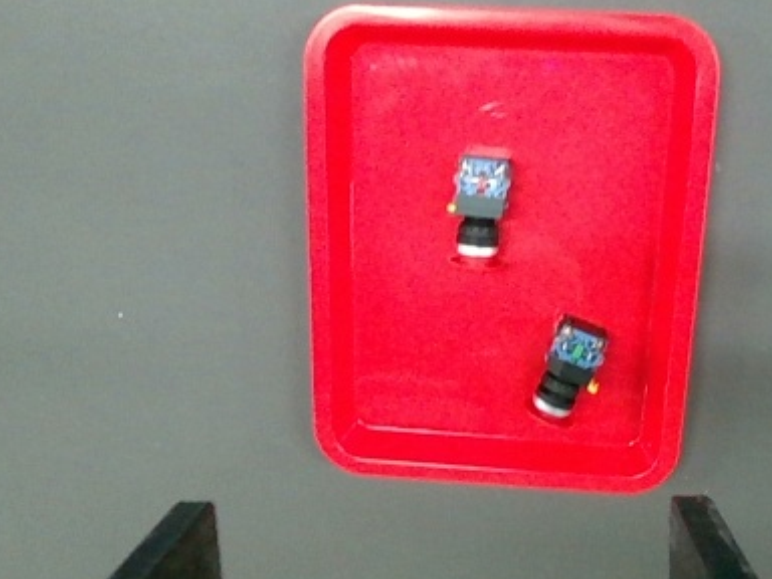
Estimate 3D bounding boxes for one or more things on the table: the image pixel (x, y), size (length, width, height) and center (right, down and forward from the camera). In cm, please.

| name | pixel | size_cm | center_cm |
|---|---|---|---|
| red plastic tray | [427, 362] | [32.8, 26.4, 2.4] | [8.1, -2.1, 53.3] |

